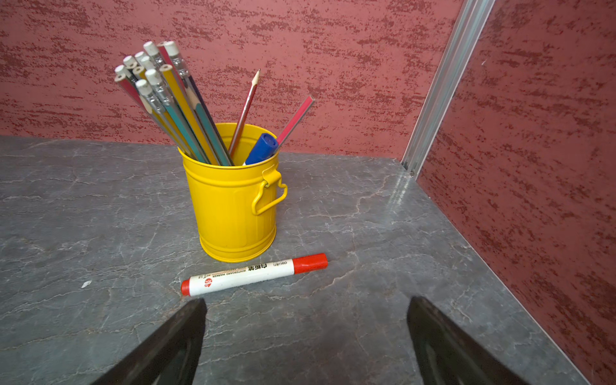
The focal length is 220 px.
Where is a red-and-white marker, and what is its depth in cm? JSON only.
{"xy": [204, 284], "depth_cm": 20.5}
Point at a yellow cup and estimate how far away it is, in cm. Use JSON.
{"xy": [234, 193], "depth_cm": 19.1}
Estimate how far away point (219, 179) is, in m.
0.182
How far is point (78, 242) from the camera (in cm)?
24.8
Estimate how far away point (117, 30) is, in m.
0.339
